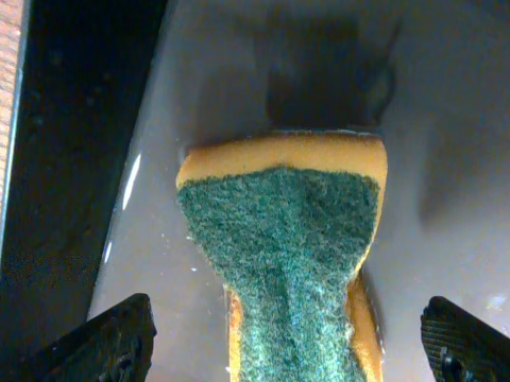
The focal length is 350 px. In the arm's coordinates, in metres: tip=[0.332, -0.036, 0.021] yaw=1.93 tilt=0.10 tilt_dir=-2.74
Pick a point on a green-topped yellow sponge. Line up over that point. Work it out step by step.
Green-topped yellow sponge: pixel (281, 244)
Going straight down, the gripper lands at: (284, 313)
Gap right in the image ≈ -0.001 m
Gap up in the image ≈ 0.020 m
Image right, in the arm's axes = (cos(yaw), sin(yaw)) = (cos(1.93), sin(1.93)) = (-0.352, 0.936)
Image up, in the arm's axes = (-sin(yaw), cos(yaw)) = (-0.936, -0.352)
Move = gap right * image right + gap up * image up = -0.001 * (-0.352, 0.936) + 0.020 * (-0.936, -0.352) = (-0.018, -0.008) m
Target = tip + move = (0.332, -0.036) + (-0.018, -0.008) = (0.314, -0.044) m
Length of the move = sqrt((-0.018)^2 + (-0.008)^2) = 0.01970 m
Already lined up (within 0.02 m)? 0.01970 < 0.02, so yes
